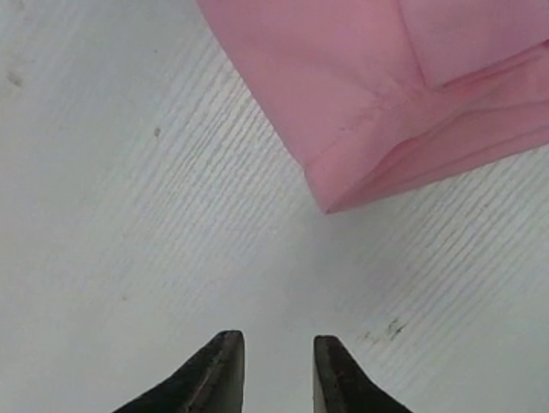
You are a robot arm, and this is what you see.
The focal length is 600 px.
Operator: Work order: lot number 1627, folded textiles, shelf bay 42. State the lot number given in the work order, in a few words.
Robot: Lot number 1627
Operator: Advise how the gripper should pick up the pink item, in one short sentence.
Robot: Pinch the folded layers together gently and lift slowly so that it doesn't unfold.
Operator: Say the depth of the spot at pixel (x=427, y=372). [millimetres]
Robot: 256 millimeters
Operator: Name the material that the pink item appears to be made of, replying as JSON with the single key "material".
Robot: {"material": "fabric"}
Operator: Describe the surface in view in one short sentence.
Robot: It is a whitish surface with fine grain-like lines and a few dark marks.
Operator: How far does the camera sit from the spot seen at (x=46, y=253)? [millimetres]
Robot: 268 millimeters
